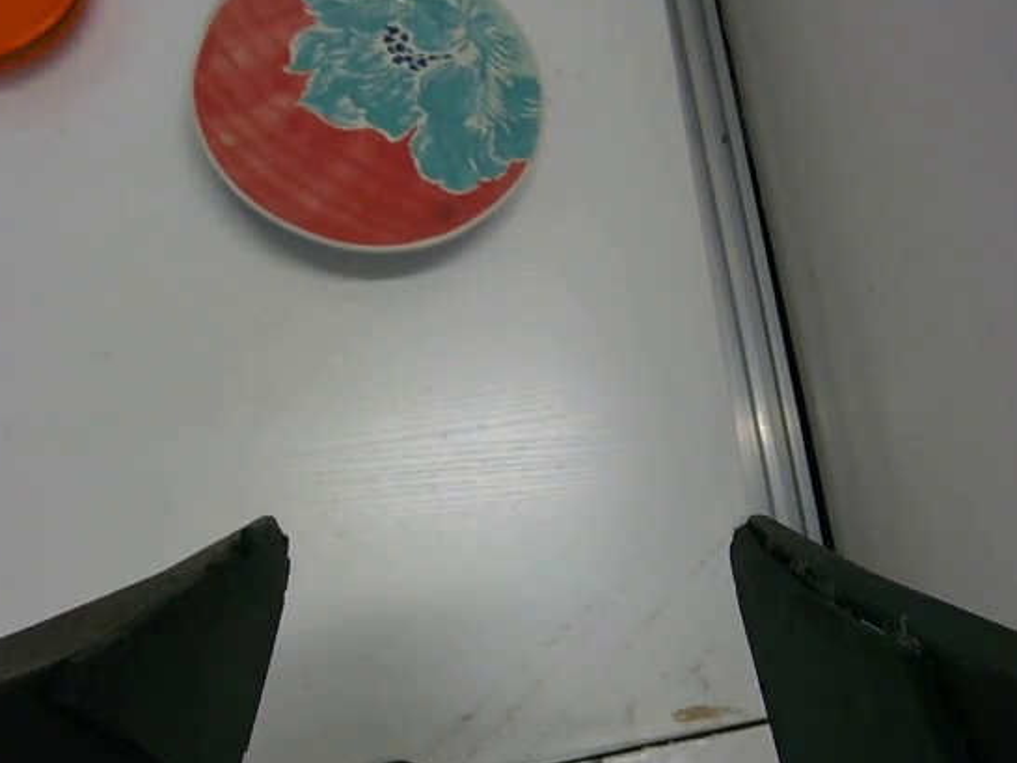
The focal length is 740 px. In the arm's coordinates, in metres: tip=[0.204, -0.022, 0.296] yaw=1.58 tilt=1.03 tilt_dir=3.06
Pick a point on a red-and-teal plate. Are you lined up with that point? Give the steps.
Red-and-teal plate: at (367, 95)
Where the gripper would land, going straight down: (436, 543)
Gap right in the image ≈ -0.048 m
Gap up in the image ≈ 0.277 m
Image right, in the arm's axes = (cos(yaw), sin(yaw)) = (cos(1.58), sin(1.58)) = (-0.009, 1.000)
Image up, in the arm's axes = (-sin(yaw), cos(yaw)) = (-1.000, -0.009)
Move = gap right * image right + gap up * image up = -0.048 * (-0.009, 1.000) + 0.277 * (-1.000, -0.009) = (-0.277, -0.050) m
Goal = tip + move = (0.204, -0.022) + (-0.277, -0.050) = (-0.073, -0.072) m
Distance to move = sqrt((-0.277)^2 + (-0.050)^2) = 0.281 m
Lined up (within 0.02 m)? 0.281 >= 0.02, so no
